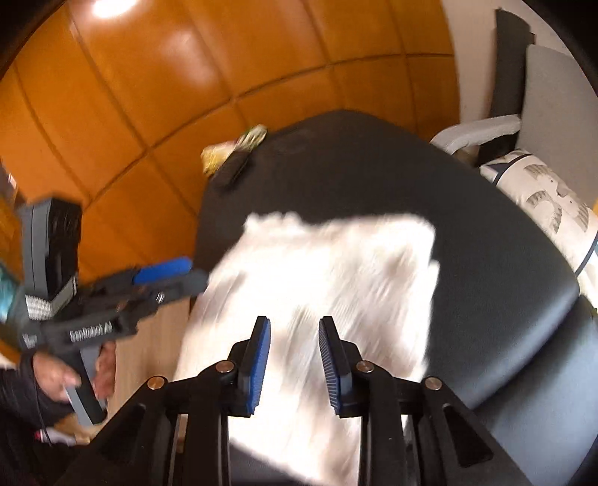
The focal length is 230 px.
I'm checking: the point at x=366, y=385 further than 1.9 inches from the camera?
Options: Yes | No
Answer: Yes
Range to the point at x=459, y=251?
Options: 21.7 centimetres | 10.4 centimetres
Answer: 21.7 centimetres
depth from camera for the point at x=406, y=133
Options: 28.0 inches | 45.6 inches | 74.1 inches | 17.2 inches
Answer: 17.2 inches
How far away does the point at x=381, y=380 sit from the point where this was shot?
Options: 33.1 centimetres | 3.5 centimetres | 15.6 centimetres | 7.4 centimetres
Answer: 7.4 centimetres
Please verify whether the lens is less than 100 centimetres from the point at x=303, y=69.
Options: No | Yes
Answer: Yes
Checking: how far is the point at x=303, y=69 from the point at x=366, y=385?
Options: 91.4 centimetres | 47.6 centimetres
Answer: 91.4 centimetres
